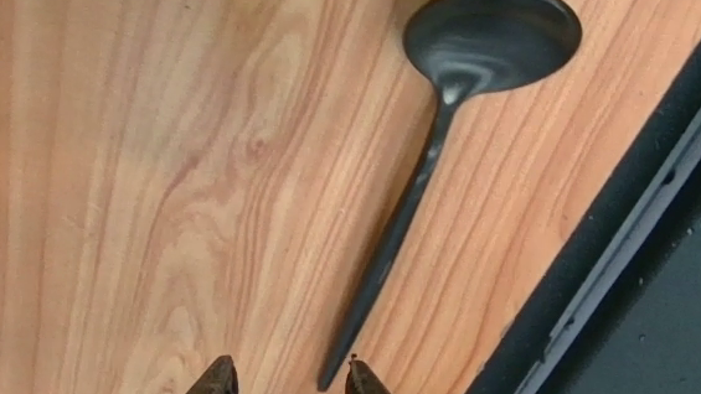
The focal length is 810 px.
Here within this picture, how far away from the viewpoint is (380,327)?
8.13 inches

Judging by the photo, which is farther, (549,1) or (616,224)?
(616,224)

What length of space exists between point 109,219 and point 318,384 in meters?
0.07

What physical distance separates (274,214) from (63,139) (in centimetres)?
4.8

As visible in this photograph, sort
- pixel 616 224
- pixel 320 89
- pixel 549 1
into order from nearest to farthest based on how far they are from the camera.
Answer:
pixel 549 1, pixel 320 89, pixel 616 224

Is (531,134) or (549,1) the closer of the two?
(549,1)

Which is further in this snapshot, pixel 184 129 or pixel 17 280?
pixel 17 280

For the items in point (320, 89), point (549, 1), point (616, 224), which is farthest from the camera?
point (616, 224)

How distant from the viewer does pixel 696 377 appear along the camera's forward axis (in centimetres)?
21.7

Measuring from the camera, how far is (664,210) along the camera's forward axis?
186 mm

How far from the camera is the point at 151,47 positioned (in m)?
0.15

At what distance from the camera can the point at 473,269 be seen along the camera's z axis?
0.19 meters

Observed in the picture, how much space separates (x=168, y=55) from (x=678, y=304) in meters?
0.13

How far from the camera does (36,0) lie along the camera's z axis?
0.482 ft

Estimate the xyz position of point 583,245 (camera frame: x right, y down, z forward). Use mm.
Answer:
(54, 12, 192)

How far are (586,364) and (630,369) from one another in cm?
1.2

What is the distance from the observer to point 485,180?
177mm

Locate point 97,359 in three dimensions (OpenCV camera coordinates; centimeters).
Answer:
(-6.9, 4.4, 21.2)

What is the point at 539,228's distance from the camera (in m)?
0.19

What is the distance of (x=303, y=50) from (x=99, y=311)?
0.297 ft

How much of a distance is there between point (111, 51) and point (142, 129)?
0.060ft

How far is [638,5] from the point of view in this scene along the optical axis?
0.15 metres

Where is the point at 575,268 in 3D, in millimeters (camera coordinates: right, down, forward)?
(54, 18, 197)
